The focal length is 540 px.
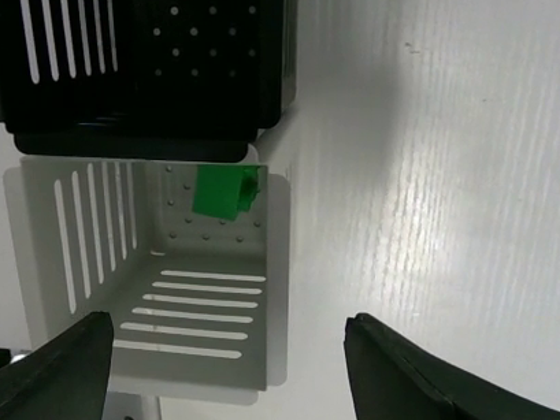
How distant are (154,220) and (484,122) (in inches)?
6.17

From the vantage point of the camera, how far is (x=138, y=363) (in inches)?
7.13

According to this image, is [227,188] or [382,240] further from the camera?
[382,240]

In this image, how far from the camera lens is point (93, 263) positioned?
0.672ft

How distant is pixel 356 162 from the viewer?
9.77 inches

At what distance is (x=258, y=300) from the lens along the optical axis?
0.224m

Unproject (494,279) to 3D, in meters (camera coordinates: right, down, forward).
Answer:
(0.100, 0.033, 0.257)

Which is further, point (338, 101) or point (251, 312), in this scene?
point (338, 101)

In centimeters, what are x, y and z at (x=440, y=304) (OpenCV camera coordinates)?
(7.7, 4.6, 26.4)

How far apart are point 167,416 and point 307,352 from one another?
96 millimetres

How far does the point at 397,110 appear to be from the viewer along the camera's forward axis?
0.239 m

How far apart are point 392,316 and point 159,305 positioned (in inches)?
4.62

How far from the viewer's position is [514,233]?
0.819 ft

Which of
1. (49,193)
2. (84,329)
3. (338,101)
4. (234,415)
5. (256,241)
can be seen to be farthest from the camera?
(234,415)

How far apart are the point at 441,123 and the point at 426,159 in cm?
1.6

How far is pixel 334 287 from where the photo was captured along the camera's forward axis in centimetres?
26.8

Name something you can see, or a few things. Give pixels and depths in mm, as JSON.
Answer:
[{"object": "black bin", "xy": [200, 21], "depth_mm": 235}, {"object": "white end bin", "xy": [148, 308], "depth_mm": 216}]

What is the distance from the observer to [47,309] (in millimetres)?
171
